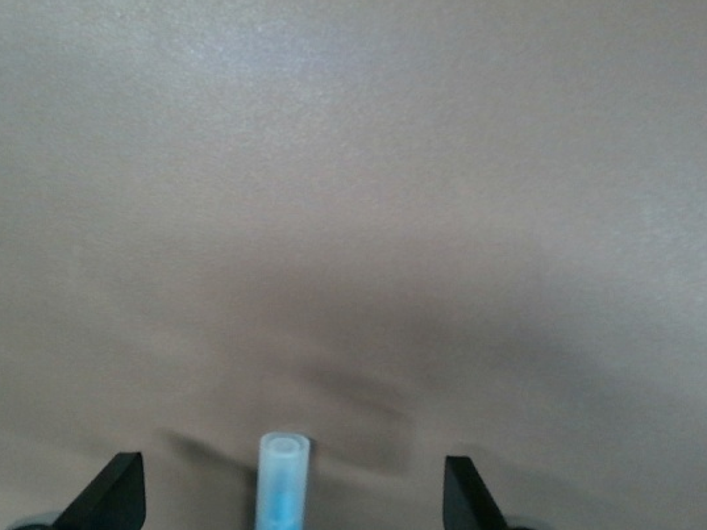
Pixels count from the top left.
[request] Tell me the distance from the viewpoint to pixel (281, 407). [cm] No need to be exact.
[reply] Approximately 16 cm.
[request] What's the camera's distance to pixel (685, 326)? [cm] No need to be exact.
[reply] About 16 cm from the camera.
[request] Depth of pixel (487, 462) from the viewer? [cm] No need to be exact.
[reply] Maybe 16 cm.
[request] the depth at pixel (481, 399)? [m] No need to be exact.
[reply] Depth: 0.16 m.
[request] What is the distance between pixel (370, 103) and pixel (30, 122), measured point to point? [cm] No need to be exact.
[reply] Around 10 cm, point to point.
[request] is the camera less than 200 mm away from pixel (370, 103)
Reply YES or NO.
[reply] YES
